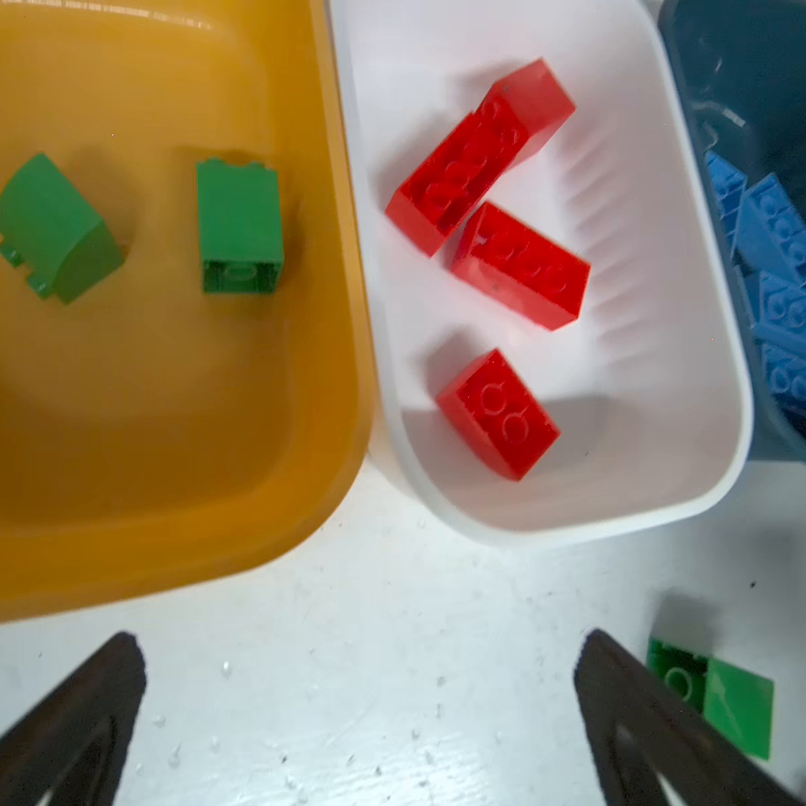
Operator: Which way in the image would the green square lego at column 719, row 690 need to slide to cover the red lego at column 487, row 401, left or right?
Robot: Left.
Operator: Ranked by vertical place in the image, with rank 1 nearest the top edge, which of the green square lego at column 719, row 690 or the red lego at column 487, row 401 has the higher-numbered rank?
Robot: The green square lego.
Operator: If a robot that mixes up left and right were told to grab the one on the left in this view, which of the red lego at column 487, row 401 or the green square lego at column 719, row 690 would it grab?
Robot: The green square lego.
